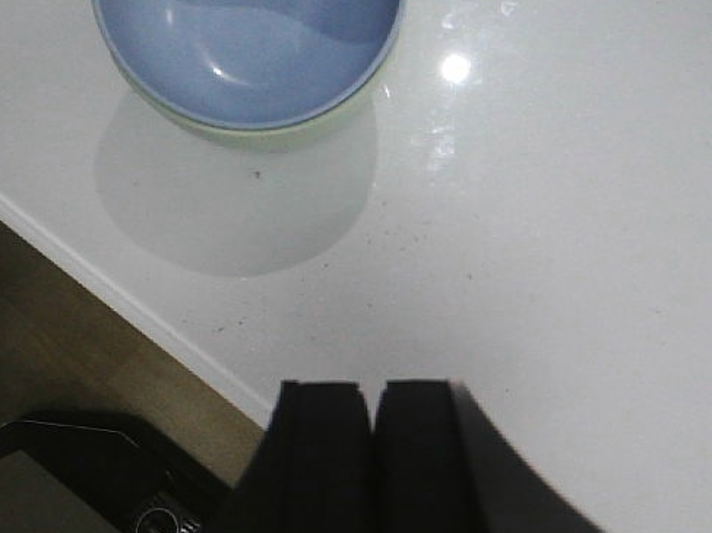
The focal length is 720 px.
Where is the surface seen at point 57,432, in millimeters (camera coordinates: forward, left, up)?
(1028, 418, -233)

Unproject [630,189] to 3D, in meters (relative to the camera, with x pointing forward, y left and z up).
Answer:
(0.382, -0.146, 0.041)

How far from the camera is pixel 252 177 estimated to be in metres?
0.375

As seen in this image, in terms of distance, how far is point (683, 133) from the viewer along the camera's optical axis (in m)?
0.393

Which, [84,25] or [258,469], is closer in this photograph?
[258,469]

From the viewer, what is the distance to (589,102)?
39.7 cm

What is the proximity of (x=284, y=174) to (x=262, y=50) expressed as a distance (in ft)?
0.226

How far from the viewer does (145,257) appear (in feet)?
1.178

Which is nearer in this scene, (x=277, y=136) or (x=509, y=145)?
(x=277, y=136)

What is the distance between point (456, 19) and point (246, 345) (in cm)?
22.2

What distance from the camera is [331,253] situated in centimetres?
36.3

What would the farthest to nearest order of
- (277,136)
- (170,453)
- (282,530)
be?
(170,453) > (277,136) > (282,530)

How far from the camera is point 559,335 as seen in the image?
356mm

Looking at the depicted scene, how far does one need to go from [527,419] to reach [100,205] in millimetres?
236

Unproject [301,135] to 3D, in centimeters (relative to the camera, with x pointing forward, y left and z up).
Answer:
(32.5, 2.5, 6.0)

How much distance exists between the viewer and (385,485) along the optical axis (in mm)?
93

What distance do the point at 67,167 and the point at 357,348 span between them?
176mm

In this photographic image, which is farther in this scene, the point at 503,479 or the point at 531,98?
the point at 531,98

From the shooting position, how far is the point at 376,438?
0.335 ft

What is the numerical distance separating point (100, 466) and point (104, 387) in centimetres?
10.9

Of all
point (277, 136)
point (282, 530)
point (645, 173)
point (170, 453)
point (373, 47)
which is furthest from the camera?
point (170, 453)

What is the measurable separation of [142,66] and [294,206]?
0.325 ft

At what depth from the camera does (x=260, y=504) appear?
86 mm
